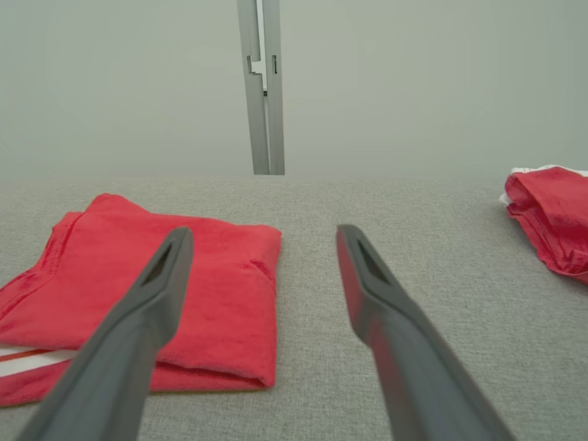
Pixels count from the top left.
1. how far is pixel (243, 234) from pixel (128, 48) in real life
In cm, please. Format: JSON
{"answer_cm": 66.4}
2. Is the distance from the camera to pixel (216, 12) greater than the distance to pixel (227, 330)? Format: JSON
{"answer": true}
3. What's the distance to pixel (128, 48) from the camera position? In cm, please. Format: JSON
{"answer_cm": 74.0}
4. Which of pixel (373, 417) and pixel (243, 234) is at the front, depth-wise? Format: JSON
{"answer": "pixel (373, 417)"}
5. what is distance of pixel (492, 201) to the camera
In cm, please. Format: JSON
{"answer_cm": 43.0}
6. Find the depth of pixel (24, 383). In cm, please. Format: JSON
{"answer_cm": 21.8}
